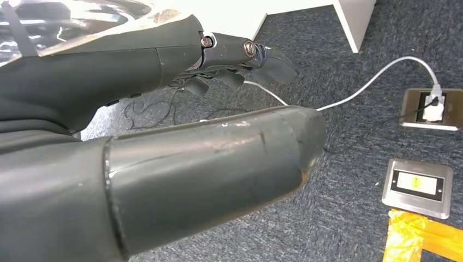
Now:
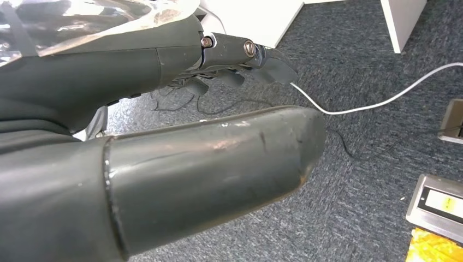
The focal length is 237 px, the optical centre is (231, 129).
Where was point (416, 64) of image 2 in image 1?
[373, 61]
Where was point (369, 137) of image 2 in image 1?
[340, 131]
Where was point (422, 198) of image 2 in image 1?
[393, 181]
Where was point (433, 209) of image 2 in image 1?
[404, 189]
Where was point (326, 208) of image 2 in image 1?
[309, 203]
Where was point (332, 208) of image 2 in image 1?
[315, 202]
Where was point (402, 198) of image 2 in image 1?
[376, 183]
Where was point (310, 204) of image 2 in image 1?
[295, 202]
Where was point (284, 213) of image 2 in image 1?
[270, 214]
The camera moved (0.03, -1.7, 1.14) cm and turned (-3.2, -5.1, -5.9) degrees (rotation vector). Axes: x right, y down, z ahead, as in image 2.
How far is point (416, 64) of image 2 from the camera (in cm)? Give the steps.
Same point in image 1: (373, 61)
Lens distortion: small
With the camera's turn undone = (373, 61) rotated by (3.2, 5.1, 5.9) degrees = (414, 59)
Parallax in y = 59 − 64 = -5 px, too small to triangulate
Estimated depth ≈ 64.2 cm
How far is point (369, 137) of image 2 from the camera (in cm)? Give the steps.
Same point in image 1: (340, 131)
Lens distortion: small
With the camera's turn undone = (340, 131) rotated by (3.2, 5.1, 5.9) degrees = (367, 130)
Parallax in y = 130 − 137 = -7 px, too small to triangulate
Estimated depth ≈ 60.4 cm
